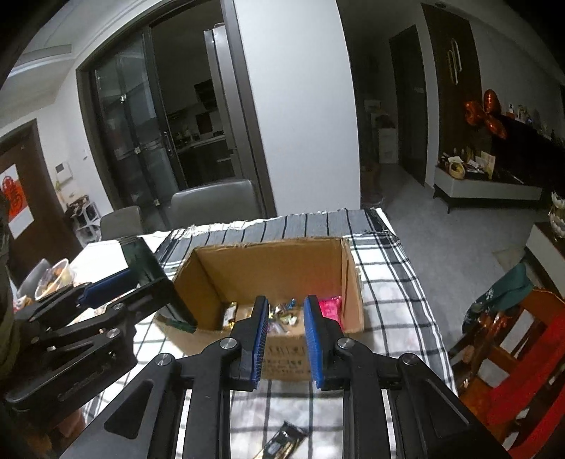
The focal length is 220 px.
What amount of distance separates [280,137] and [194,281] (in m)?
1.142

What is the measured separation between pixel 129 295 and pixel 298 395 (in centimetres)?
26.1

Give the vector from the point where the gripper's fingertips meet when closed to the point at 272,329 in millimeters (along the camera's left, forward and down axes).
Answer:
(23, 207, 104)

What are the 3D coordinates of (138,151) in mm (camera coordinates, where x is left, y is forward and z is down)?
(1207, 1363, -750)

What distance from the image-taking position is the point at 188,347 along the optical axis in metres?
0.228

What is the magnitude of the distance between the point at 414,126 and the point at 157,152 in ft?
9.528

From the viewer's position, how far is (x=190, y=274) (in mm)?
303

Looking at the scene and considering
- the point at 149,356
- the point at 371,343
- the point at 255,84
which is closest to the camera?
the point at 371,343

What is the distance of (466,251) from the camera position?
1303mm

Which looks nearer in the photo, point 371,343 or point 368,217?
point 371,343

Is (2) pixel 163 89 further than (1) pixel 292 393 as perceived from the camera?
Yes

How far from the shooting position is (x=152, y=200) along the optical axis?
1650 millimetres

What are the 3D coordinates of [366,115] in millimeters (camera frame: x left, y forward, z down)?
(-1274, 2855, -2019)

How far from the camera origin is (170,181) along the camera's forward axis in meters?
1.544

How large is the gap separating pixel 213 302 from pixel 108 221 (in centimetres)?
89.3

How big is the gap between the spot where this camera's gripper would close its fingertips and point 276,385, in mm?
222

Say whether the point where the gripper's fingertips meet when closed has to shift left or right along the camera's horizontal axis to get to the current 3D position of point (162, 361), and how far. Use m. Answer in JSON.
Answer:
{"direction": "left", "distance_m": 0.047}

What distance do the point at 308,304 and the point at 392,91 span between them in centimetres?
362.1

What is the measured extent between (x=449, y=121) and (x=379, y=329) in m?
2.364

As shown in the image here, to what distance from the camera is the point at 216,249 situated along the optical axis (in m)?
0.316

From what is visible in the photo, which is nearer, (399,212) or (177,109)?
(399,212)

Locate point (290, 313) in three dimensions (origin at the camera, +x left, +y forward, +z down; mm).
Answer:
(-8, 360, 119)

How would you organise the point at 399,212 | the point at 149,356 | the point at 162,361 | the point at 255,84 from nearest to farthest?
the point at 162,361
the point at 149,356
the point at 255,84
the point at 399,212

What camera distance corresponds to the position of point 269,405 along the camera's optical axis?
0.245 meters

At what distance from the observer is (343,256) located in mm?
289

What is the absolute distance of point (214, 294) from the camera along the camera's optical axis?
36.7cm

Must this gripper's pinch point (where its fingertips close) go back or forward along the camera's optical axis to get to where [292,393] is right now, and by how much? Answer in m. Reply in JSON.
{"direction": "forward", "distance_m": 0.127}
